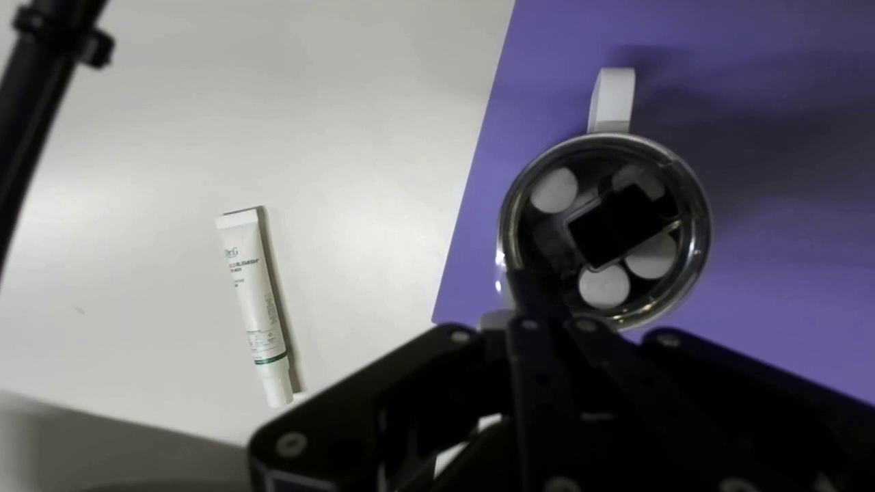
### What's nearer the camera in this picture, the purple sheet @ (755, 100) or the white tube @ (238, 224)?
purple sheet

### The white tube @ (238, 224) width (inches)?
0.9

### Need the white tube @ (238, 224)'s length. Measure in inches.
5.6

